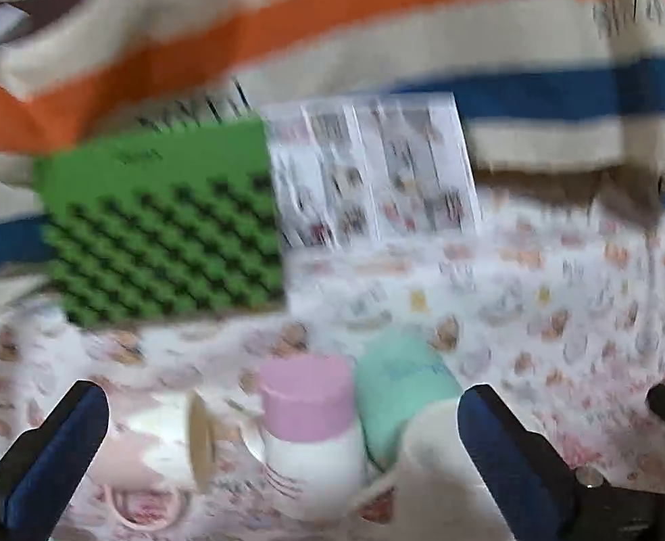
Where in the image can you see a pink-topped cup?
(313,432)

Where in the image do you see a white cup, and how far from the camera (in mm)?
[445,496], 158 mm

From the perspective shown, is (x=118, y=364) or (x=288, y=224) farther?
(x=288, y=224)

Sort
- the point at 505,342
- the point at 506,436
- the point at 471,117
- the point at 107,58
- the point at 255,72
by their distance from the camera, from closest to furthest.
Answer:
the point at 506,436 < the point at 107,58 < the point at 505,342 < the point at 255,72 < the point at 471,117

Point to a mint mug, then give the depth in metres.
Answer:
[401,388], 0.288 metres

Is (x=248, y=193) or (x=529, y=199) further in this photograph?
(x=529, y=199)

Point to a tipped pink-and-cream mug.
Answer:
[174,449]

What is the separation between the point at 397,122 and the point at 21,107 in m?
0.387

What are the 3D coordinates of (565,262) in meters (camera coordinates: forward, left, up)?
(0.357, -0.226, 0.007)

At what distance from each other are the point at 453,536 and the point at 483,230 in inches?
13.83

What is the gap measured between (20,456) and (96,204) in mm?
230

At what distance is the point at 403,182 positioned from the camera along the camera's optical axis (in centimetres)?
43.1

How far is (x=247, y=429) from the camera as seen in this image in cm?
32.6

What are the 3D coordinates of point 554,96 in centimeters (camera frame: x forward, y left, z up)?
(37.0, -24.2, 18.1)

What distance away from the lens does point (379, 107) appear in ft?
1.423

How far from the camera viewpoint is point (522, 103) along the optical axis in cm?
39.4

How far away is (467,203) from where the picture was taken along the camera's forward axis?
0.446m

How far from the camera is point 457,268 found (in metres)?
0.341

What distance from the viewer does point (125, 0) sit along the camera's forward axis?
0.260 metres

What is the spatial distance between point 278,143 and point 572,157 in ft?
1.048

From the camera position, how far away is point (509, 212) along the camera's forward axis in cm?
46.1
